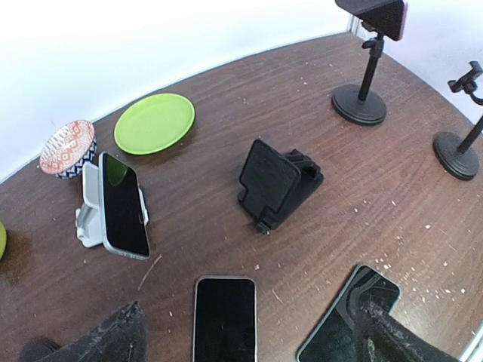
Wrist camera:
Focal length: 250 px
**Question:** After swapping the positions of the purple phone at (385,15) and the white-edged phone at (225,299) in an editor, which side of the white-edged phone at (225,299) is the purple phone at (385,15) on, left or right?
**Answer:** Left.

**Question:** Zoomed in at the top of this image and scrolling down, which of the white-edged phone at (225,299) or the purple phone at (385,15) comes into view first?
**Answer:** The purple phone.

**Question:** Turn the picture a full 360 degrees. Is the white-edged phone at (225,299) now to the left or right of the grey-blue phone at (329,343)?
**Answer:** Left.

